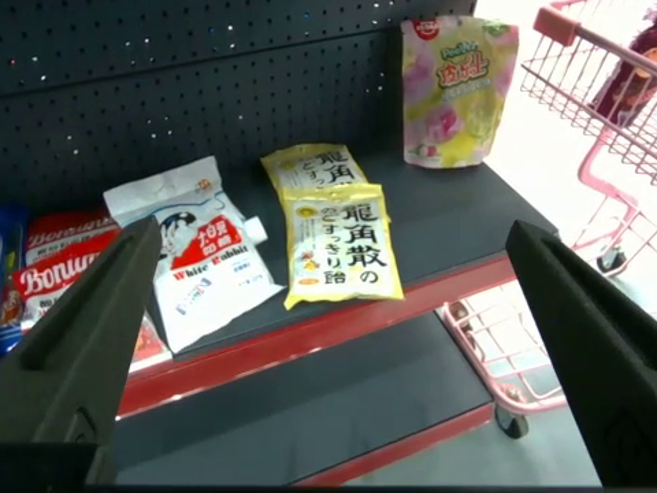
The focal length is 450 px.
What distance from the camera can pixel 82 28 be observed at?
0.471 meters

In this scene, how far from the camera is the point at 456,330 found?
3.053 ft

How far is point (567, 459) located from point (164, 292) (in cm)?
87.8

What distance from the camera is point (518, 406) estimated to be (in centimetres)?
84.1

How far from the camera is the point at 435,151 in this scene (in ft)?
2.200

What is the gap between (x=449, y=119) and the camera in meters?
0.651

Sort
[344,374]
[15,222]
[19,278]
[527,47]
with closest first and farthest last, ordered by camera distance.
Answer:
[19,278]
[15,222]
[527,47]
[344,374]

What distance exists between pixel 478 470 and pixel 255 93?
2.641 ft

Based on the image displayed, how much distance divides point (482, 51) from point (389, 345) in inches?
21.77

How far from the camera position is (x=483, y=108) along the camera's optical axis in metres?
0.660

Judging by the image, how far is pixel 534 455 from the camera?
917 millimetres

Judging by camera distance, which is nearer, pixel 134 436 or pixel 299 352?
pixel 299 352

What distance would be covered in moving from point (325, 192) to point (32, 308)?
0.371m

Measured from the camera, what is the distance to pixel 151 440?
0.755 meters

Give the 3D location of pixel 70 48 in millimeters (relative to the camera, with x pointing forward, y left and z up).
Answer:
(479, 283, 217)

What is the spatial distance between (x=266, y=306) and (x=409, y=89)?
1.212 ft

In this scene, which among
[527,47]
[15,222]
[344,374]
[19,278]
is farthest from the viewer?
[344,374]

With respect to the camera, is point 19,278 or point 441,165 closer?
point 19,278

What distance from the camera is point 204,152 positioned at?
63.9 cm

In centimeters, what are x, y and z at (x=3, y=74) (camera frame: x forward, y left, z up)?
(46.8, 35.2, 18.6)

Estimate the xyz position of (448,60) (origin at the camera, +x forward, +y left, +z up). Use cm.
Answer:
(62.2, -16.1, 25.1)

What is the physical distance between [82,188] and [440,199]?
49.6cm

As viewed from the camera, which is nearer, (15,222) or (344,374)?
(15,222)
